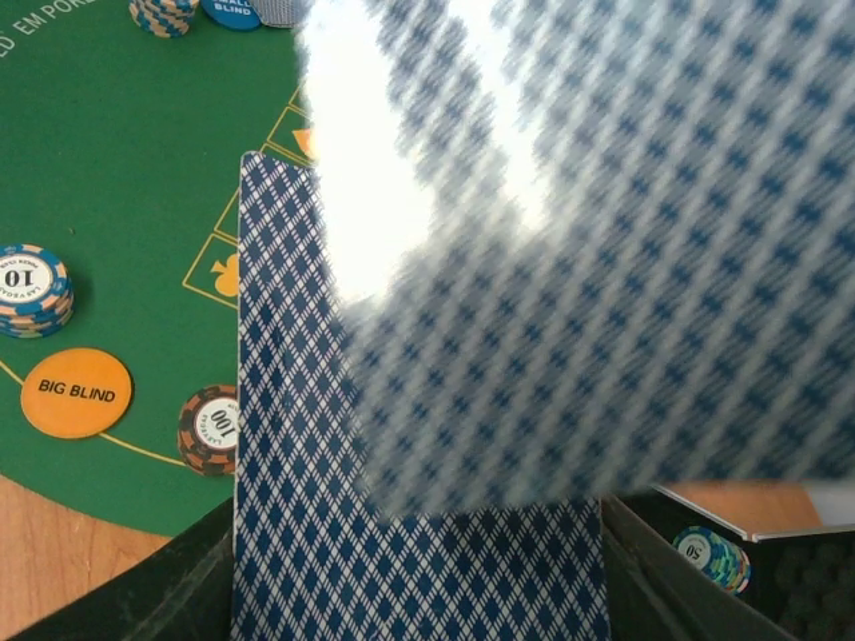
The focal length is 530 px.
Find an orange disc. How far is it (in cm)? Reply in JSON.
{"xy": [75, 394], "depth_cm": 27.4}
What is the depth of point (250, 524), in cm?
6.5
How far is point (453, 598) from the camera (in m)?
0.072
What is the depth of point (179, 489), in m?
0.279
